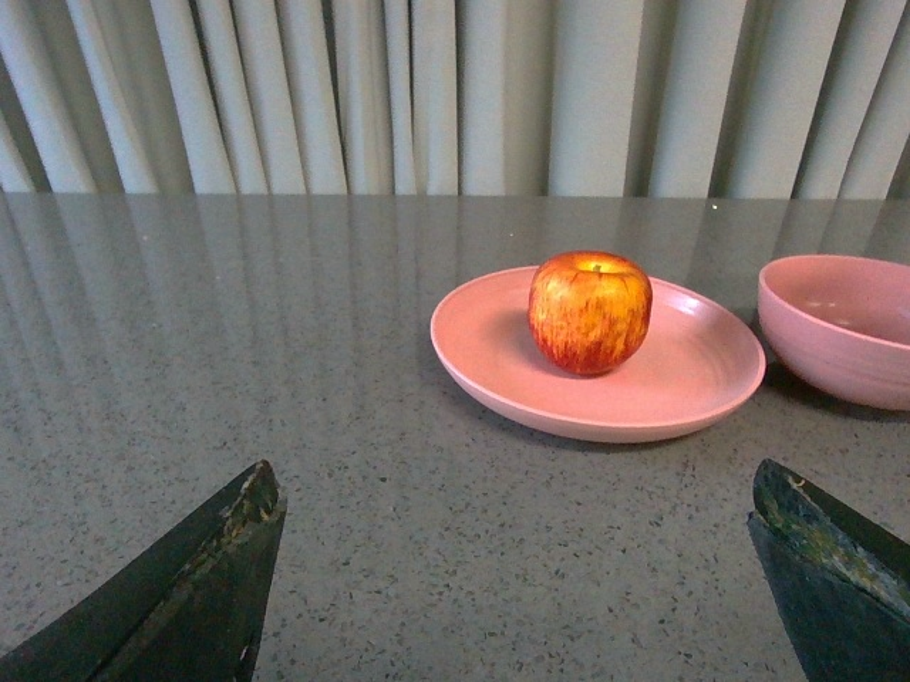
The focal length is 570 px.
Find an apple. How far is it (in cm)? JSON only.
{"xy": [589, 311], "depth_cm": 30.3}
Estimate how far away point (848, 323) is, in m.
0.37
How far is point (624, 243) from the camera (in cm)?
57.4
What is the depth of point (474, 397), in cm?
32.8
